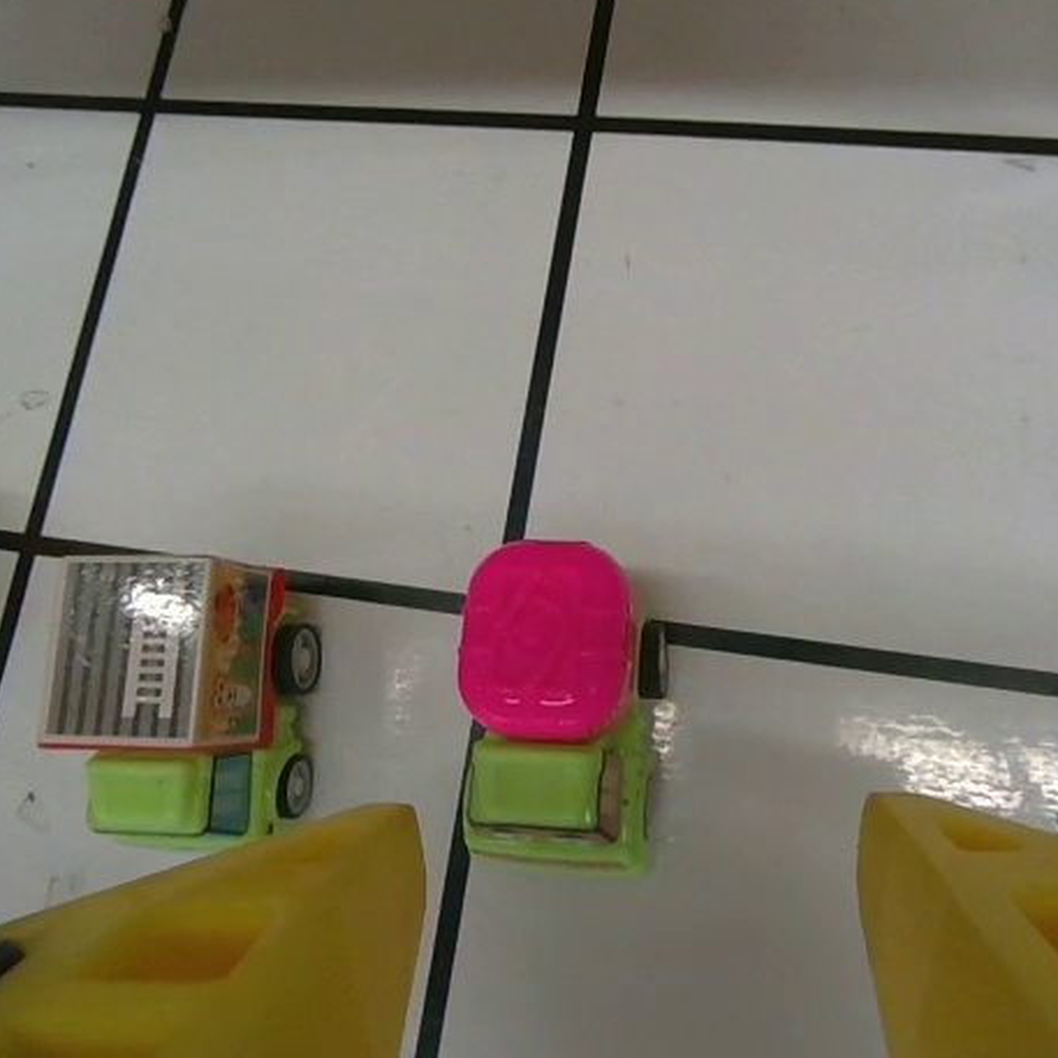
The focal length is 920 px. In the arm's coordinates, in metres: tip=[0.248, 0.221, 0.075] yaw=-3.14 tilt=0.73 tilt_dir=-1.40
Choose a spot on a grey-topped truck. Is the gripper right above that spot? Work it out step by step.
Grey-topped truck: at (174, 693)
Going straight down, the gripper lands at: (692, 810)
Offset right in the picture ~ -0.072 m
Offset up in the picture ~ 0.019 m
Picture right, in the arm's axes = (cos(yaw), sin(yaw)) = (cos(-3.14), sin(-3.14)) = (-1.000, -0.002)
Picture up, in the arm's axes = (-sin(yaw), cos(yaw)) = (0.002, -1.000)
Move = offset right * picture right + offset up * picture up = -0.072 * (-1.000, -0.002) + 0.019 * (0.002, -1.000) = (0.072, -0.019) m
New position = tip + move = (0.248, 0.221) + (0.072, -0.019) = (0.320, 0.202) m
Length of the move = sqrt(0.072**2 + (-0.019)**2) = 0.074 m
Lined up (within 0.02 m)? 0.074 >= 0.02, so no
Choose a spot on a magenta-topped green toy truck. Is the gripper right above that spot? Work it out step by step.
Magenta-topped green toy truck: at (549, 700)
Going straight down, the gripper lands at: (692, 810)
Offset right in the picture ~ -0.016 m
Offset up in the picture ~ 0.017 m
Picture right, in the arm's axes = (cos(yaw), sin(yaw)) = (cos(-3.14), sin(-3.14)) = (-1.000, -0.002)
Picture up, in the arm's axes = (-sin(yaw), cos(yaw)) = (0.002, -1.000)
Move = offset right * picture right + offset up * picture up = -0.016 * (-1.000, -0.002) + 0.017 * (0.002, -1.000) = (0.016, -0.017) m
New position = tip + move = (0.248, 0.221) + (0.016, -0.017) = (0.264, 0.204) m
Length of the move = sqrt(0.016**2 + (-0.017)**2) = 0.023 m
Lined up (within 0.02 m)? 0.023 >= 0.02, so no
